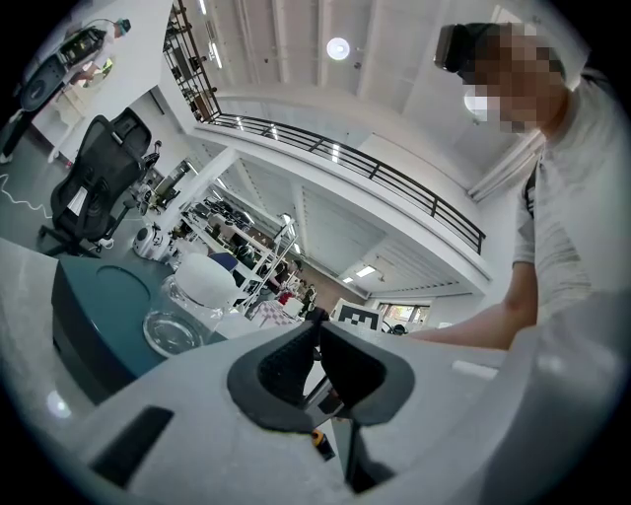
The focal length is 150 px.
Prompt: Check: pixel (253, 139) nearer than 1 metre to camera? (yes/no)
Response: no

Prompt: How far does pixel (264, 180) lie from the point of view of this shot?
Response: 3.68 metres

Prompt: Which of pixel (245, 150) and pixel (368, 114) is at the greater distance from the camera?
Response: pixel (368, 114)

